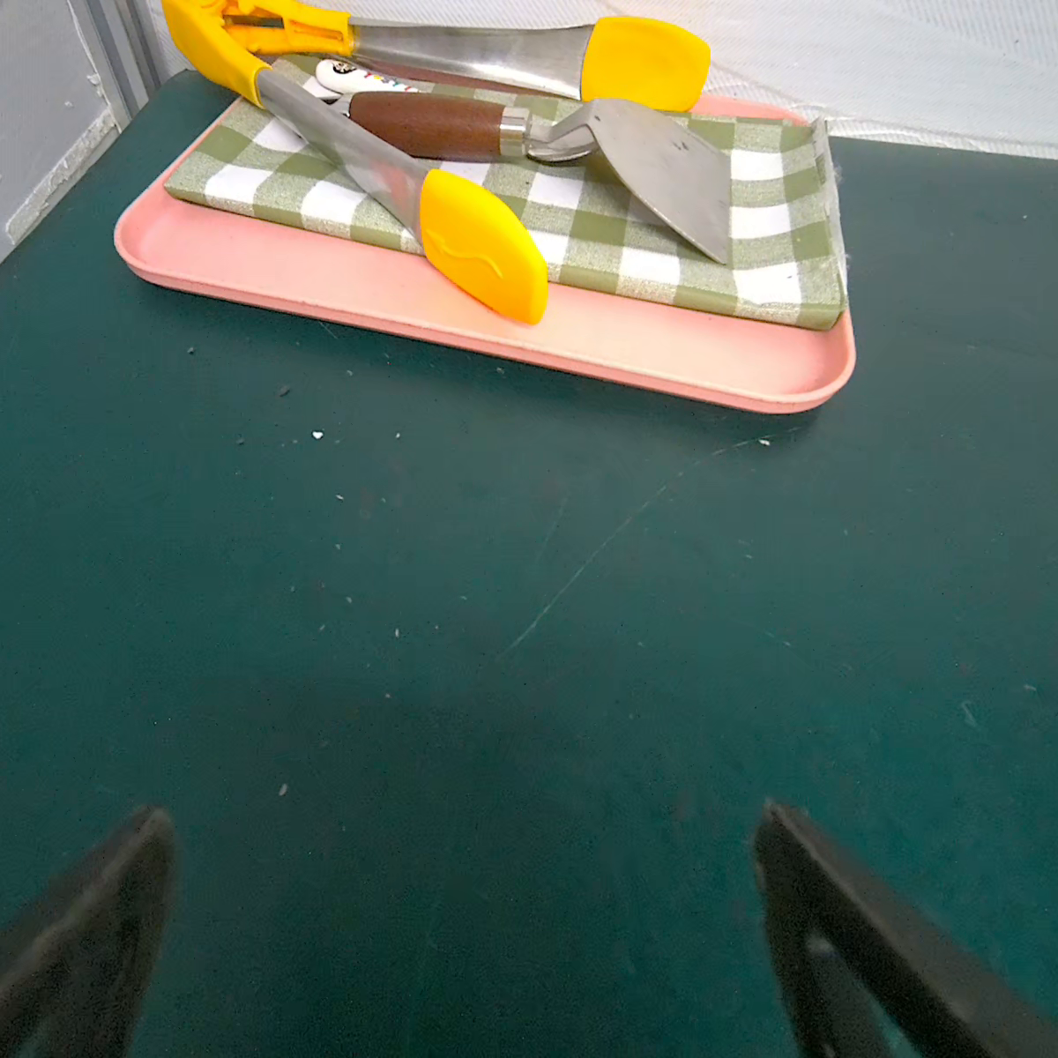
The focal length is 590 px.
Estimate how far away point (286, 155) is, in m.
0.279
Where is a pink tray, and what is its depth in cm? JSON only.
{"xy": [711, 358], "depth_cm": 22.5}
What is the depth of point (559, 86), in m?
0.321
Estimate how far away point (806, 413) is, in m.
0.218
